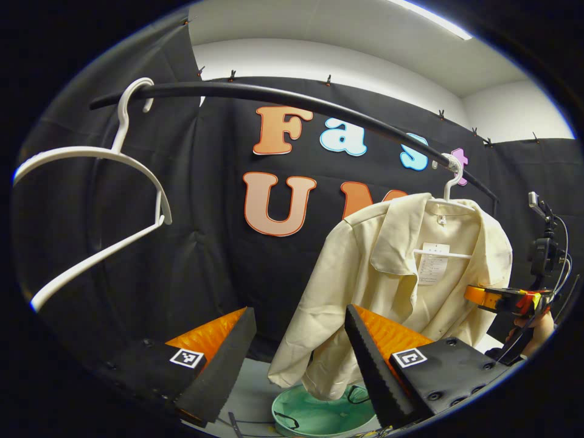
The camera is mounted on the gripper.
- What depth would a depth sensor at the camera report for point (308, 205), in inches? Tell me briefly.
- The camera is 33.5 inches from point (308, 205).
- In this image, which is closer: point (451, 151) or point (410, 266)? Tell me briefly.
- It's point (410, 266).
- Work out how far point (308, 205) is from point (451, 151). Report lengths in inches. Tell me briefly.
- About 35.5 inches, straight-line.
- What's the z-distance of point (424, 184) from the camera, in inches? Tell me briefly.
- It's roughly 30.6 inches from the lens.
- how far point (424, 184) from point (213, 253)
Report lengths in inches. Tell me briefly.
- Close to 44.3 inches.
